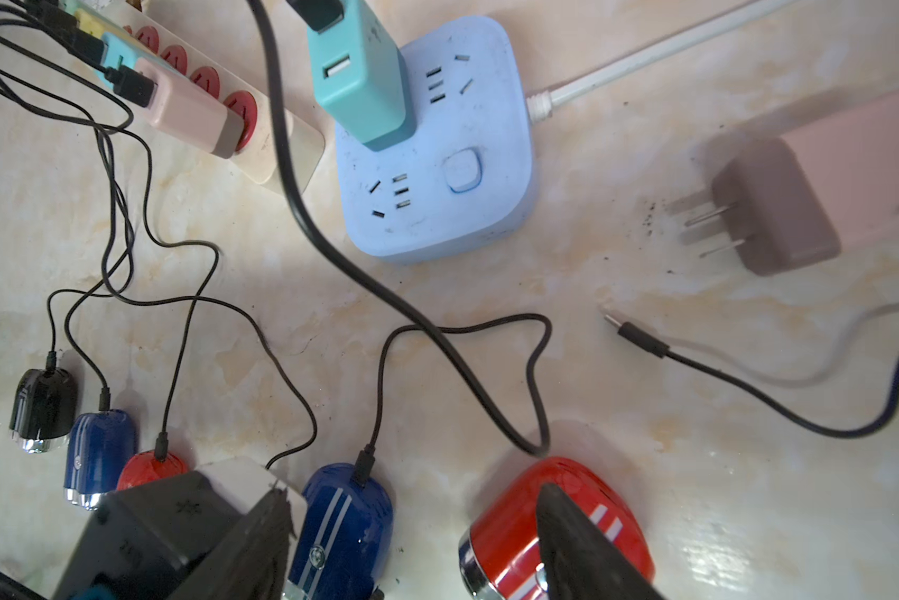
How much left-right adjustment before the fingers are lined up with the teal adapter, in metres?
0.021 m to the left to line up with the teal adapter.
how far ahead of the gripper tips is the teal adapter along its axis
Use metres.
0.094 m more.
